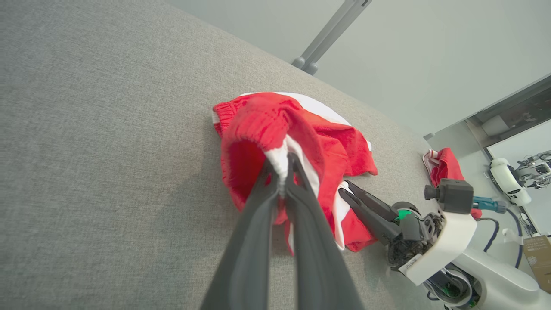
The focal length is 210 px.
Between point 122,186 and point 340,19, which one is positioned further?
point 340,19

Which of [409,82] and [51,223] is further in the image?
[409,82]

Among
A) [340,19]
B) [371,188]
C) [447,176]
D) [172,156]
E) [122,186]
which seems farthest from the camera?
[340,19]

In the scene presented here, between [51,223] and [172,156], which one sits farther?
[172,156]

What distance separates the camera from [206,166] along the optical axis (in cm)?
20.6

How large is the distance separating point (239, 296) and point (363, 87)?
3.133 feet

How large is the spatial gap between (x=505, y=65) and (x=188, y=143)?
1.262m

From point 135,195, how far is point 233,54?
9.61 inches

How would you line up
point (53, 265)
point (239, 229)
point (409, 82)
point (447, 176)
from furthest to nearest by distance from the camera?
1. point (409, 82)
2. point (447, 176)
3. point (53, 265)
4. point (239, 229)

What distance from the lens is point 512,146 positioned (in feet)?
8.947

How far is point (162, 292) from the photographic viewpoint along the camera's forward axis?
5.78 inches

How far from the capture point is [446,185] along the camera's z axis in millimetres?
224

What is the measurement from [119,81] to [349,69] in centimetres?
77.7

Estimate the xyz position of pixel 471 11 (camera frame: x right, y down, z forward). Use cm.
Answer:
(62.4, -43.5, 64.0)

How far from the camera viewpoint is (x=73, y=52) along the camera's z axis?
18.9 centimetres

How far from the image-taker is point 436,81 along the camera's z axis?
882 mm

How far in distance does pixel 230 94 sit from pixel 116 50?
12.9 cm

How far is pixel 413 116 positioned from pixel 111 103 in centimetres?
123.7

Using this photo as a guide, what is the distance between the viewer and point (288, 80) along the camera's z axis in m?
0.369

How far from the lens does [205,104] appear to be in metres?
0.239

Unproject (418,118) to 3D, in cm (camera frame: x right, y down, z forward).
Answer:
(73.9, -14.7, 108.8)

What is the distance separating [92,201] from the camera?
0.147 metres

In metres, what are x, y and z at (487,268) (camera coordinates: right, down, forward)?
(0.219, 0.128, 0.204)
